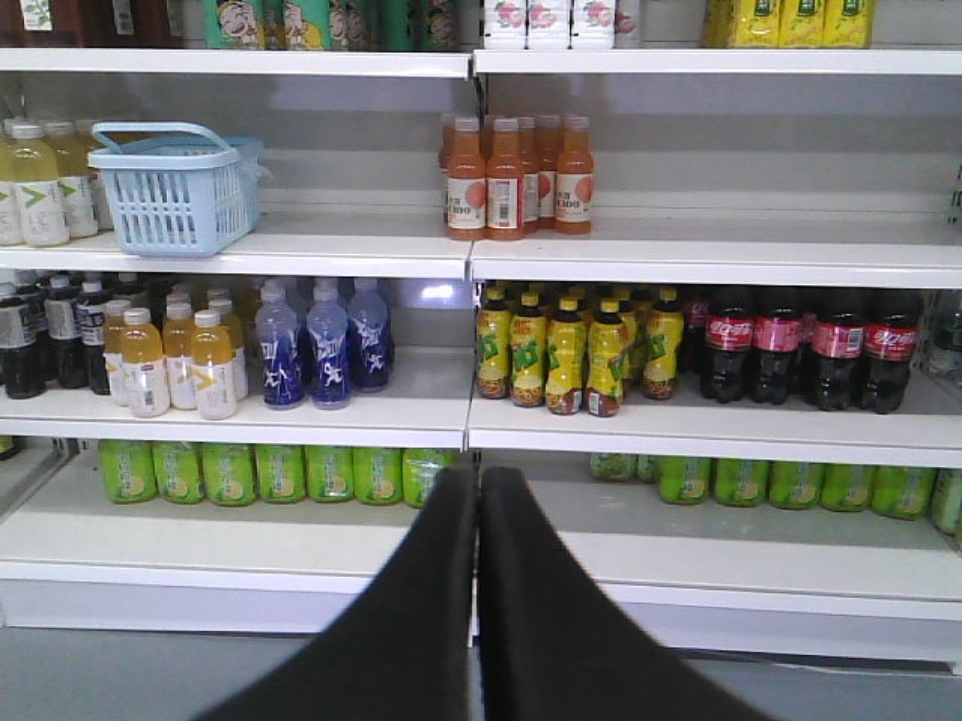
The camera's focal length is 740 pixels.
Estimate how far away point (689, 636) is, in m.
1.324
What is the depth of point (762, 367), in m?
1.332
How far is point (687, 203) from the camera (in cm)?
129.1
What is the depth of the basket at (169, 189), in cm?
101.3
